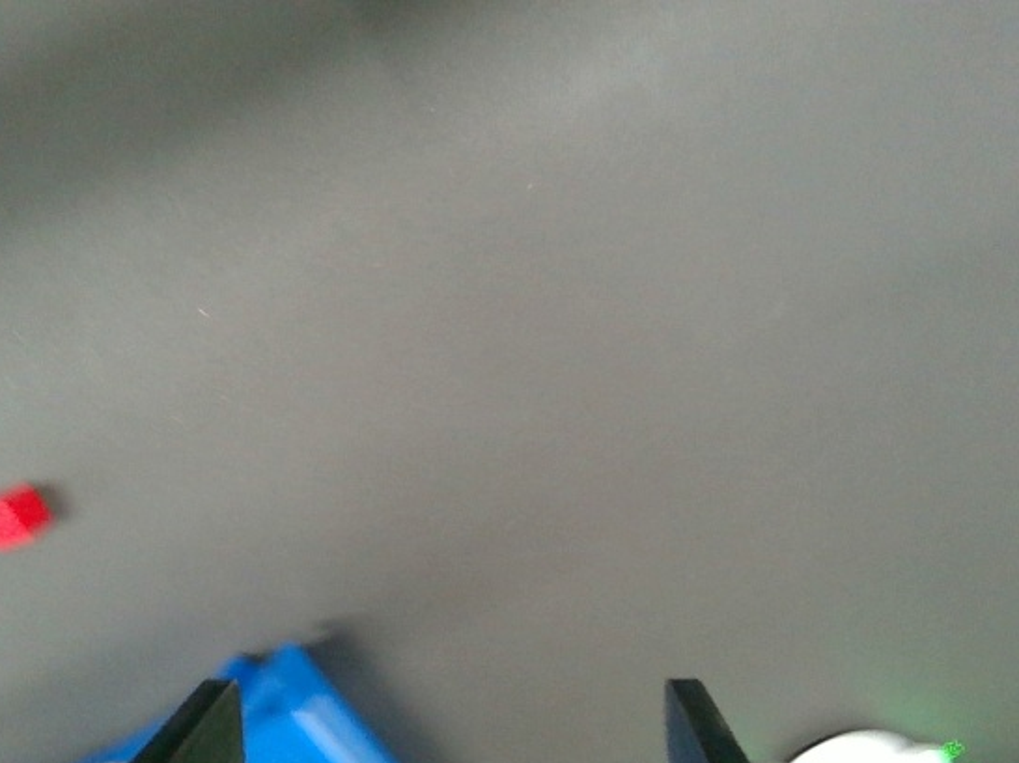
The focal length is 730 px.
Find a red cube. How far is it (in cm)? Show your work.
Position in the image: (6, 521)
Opposite edges: (0, 495), (20, 545)
Span in the image = √((20 − 0)² + (545 − 495)²) = 54 px
True span ≈ 4.4 cm
Distance from the camera = focal length × true span ÷ span in the image = 730 × 4.4 ÷ 54 = 59.5 cm
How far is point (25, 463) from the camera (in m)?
0.596
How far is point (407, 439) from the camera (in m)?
0.598
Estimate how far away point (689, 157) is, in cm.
53.6
